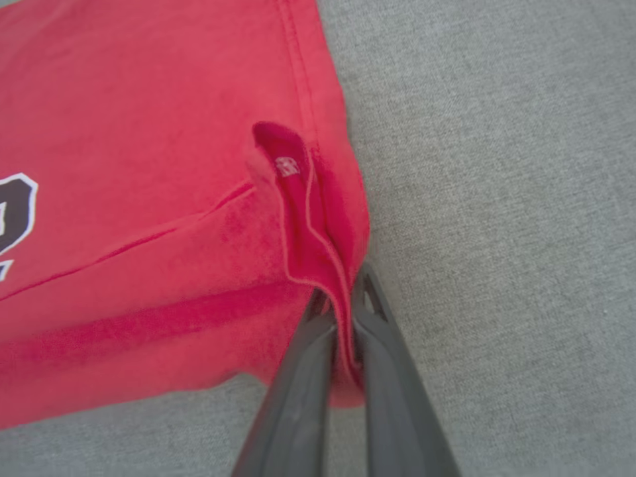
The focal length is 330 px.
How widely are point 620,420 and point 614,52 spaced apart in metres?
0.14

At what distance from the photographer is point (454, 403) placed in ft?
0.35

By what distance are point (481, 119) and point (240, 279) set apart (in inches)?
4.42

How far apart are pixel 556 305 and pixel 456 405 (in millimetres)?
51

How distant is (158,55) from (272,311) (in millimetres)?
131

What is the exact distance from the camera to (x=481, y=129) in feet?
0.40

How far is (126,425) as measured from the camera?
0.431ft

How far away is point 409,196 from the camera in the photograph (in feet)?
0.40

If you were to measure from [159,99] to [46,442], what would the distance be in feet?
0.51

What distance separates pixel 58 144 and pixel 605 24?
0.25m

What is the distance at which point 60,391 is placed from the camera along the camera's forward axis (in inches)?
5.67

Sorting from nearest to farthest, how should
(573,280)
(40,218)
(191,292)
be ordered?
1. (573,280)
2. (191,292)
3. (40,218)

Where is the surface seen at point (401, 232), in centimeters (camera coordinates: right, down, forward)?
(3.2, -0.2, 12.0)

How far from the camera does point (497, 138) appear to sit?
120 millimetres

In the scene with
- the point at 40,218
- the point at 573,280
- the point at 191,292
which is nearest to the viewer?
the point at 573,280

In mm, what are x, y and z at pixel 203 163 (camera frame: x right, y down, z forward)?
(-48, -32, 145)

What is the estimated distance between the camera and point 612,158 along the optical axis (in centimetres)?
10.9

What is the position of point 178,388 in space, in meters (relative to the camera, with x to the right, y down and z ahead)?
(-0.055, 0.060, 0.131)

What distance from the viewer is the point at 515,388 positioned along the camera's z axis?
0.334ft

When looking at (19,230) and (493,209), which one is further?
(19,230)

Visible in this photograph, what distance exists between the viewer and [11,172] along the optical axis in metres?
0.17

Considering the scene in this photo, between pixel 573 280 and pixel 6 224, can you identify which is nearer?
pixel 573 280
